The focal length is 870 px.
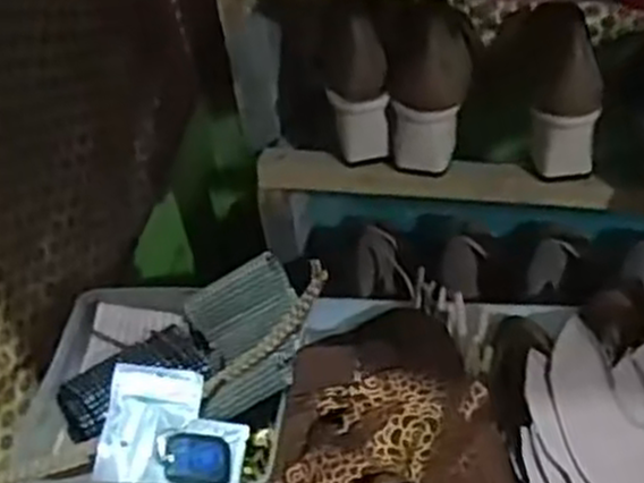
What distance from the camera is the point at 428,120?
73.0cm

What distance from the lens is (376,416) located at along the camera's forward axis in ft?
2.068

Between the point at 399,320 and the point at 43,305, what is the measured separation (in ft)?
1.120

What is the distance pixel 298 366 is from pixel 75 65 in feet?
1.285

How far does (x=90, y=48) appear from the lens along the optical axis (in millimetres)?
862

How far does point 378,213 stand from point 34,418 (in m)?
0.530

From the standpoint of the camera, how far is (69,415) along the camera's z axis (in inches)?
26.76

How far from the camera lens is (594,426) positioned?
63.0 cm

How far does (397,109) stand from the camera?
2.396ft

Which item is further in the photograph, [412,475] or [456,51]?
[456,51]

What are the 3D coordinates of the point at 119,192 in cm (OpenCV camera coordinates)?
(-22.4, -5.5, 95.9)

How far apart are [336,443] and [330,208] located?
52.2 centimetres

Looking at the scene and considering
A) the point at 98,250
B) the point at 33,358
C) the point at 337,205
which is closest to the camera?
the point at 33,358

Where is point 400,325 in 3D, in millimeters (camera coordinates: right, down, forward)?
(68, 73, 752)

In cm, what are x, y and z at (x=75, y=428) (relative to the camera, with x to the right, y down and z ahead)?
(-19.0, 14.4, 66.8)

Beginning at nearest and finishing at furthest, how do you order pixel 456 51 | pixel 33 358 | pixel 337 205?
pixel 456 51 < pixel 33 358 < pixel 337 205

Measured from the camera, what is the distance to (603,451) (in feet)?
2.027

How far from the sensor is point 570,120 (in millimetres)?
700

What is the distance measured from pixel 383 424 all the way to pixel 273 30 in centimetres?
36.6

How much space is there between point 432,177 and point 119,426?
0.336 m

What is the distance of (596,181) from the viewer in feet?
2.406

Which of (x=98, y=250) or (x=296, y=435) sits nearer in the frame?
(x=296, y=435)
